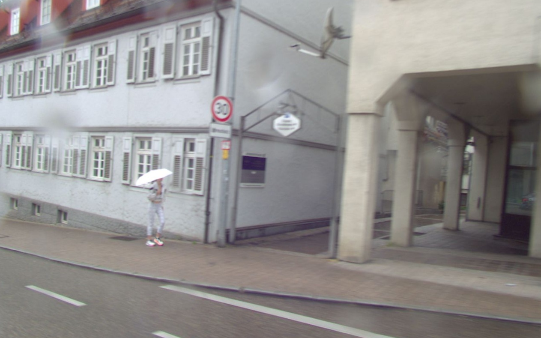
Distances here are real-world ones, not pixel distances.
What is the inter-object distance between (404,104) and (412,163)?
4.59 ft

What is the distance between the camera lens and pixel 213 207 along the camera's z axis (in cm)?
1024

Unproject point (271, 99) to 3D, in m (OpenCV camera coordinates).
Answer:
(-0.01, -1.83, 11.59)

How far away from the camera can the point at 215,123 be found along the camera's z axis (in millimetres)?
9428

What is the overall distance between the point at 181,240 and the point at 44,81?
9.45 metres

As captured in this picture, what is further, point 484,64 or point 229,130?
point 229,130

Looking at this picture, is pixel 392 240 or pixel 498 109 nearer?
pixel 392 240

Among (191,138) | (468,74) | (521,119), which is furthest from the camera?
(521,119)

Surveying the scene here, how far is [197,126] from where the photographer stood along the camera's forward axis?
10.6m

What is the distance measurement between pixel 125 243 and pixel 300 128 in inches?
213

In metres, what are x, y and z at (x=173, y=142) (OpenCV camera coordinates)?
(-2.60, -0.69, 11.19)

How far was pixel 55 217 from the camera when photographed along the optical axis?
1465 cm

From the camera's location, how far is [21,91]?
16.7 m

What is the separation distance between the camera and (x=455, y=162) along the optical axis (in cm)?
1524

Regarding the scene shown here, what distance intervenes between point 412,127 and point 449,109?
2.39 meters

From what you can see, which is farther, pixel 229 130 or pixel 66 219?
pixel 66 219

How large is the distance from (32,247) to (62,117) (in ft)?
19.4

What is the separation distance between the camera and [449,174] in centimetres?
1530

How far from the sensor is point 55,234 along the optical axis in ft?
40.2

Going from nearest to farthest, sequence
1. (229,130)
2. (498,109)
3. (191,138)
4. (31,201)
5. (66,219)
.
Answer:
1. (229,130)
2. (191,138)
3. (498,109)
4. (66,219)
5. (31,201)

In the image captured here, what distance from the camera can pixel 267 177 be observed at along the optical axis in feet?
38.7

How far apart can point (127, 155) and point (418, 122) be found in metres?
7.92

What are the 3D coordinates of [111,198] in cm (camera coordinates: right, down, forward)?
(-490, 87, 1271)
